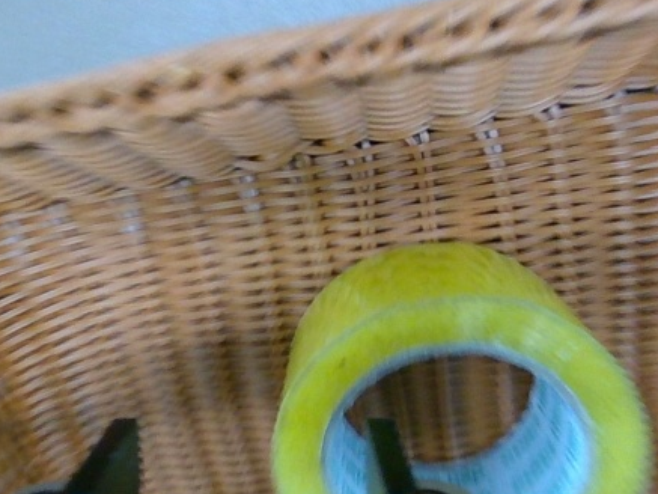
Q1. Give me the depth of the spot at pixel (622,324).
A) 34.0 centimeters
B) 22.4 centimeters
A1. B)

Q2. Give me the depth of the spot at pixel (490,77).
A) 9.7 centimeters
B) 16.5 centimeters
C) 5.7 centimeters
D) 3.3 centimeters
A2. B)

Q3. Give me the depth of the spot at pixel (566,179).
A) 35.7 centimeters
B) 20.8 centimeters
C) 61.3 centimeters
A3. B)

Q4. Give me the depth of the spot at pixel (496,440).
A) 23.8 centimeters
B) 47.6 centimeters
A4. A)

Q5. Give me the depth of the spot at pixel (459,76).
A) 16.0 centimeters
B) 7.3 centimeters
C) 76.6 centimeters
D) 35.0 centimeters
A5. A)

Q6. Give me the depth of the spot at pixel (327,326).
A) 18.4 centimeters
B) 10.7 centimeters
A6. A)

